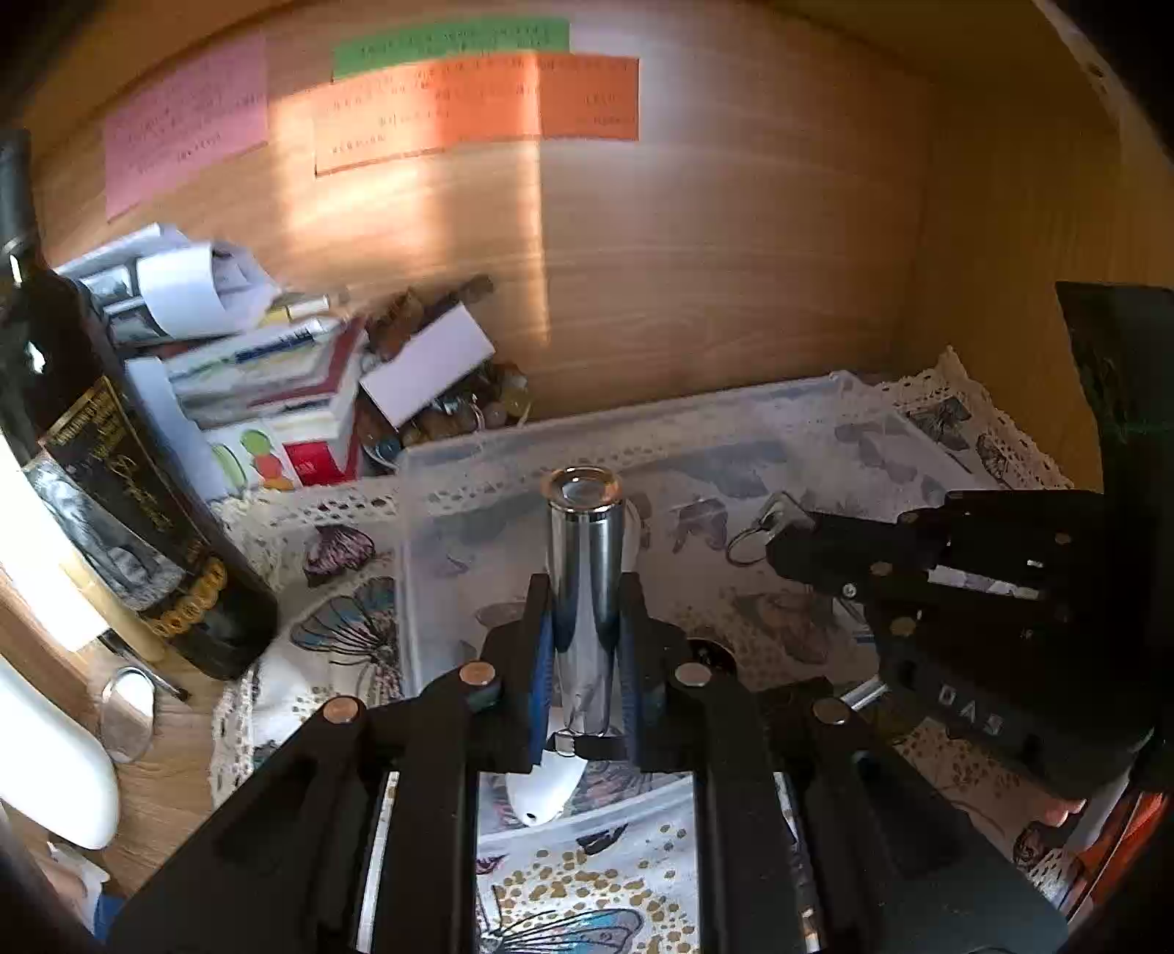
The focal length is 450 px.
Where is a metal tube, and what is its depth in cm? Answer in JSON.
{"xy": [585, 541], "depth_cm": 9.1}
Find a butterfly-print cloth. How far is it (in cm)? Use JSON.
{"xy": [698, 465], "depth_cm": 28.1}
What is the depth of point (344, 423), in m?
0.208
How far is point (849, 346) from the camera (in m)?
0.387
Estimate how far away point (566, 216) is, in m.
0.258
